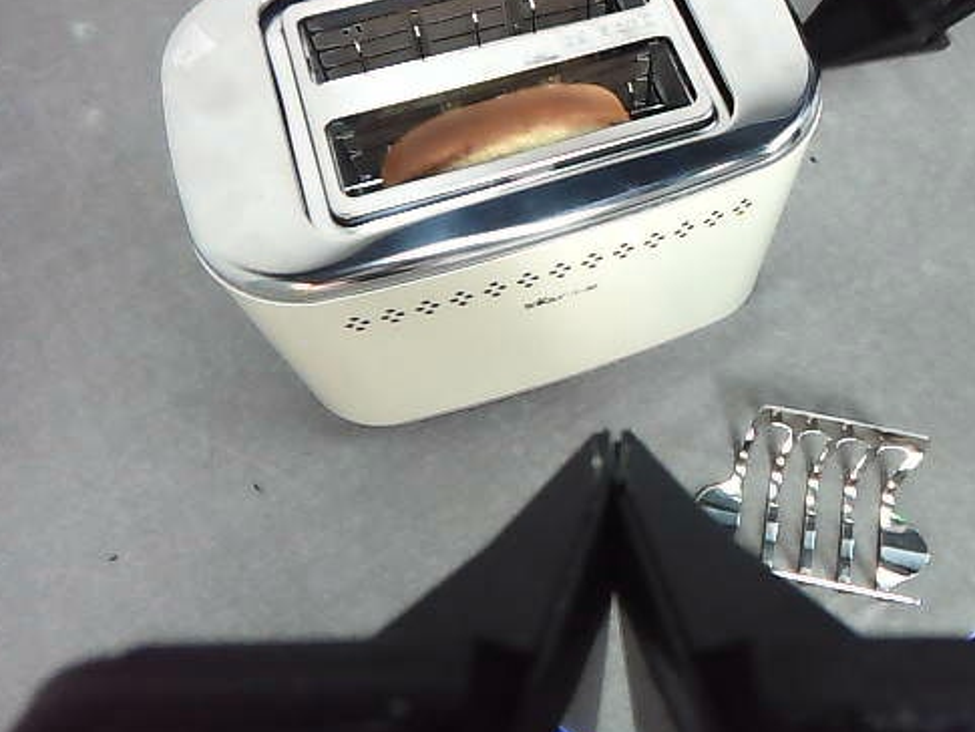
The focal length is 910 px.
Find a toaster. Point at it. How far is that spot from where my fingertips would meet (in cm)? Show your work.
Where the fingertips would meet: at (619, 496), depth ≈ 12.3 cm
Toaster: at (479, 284), depth ≈ 34.2 cm
Forward = object depth - fingertip depth = 34.2 - 12.3 = 21.9 cm
Right of the fingertips ≈ -5.1 cm
Down from the fingertips ≈ -2.7 cm
Straight-line distance = sqrt(forward^2 + right^2 + down^2) = sqrt(21.9^2 + (-5.1)^2 + (-2.7)^2) = 22.6 cm
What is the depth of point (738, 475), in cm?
47.0
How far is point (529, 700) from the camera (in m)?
0.072
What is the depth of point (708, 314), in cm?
46.9
